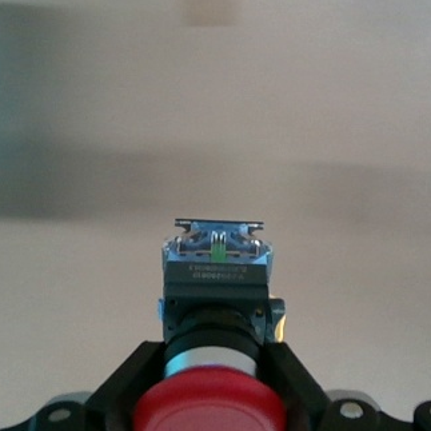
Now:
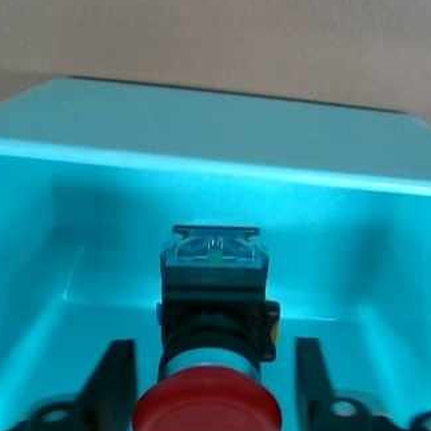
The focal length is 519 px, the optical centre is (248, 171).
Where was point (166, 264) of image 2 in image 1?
moved
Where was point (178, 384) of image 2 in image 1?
moved
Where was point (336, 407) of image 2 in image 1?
on the gripper
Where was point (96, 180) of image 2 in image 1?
out of view
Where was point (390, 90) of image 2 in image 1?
out of view
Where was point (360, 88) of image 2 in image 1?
out of view
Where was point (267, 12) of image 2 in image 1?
out of view
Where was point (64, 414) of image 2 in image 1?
on the gripper
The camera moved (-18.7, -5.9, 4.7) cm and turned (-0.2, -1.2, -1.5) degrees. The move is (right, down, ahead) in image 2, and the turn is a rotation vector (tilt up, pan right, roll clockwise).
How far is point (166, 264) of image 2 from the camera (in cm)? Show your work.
Same point in image 1: it moved, so can't triangulate
Depth by eye ≈ 15.6 cm
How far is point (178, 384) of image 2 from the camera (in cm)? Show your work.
Same point in image 1: it moved, so can't triangulate
Depth by eye ≈ 12.5 cm
